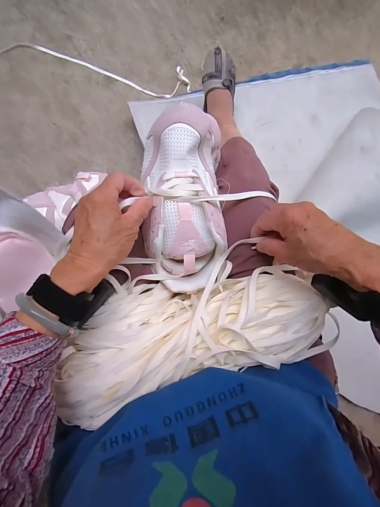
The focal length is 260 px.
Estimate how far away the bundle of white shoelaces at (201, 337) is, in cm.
32.5
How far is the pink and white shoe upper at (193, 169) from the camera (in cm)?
36.4
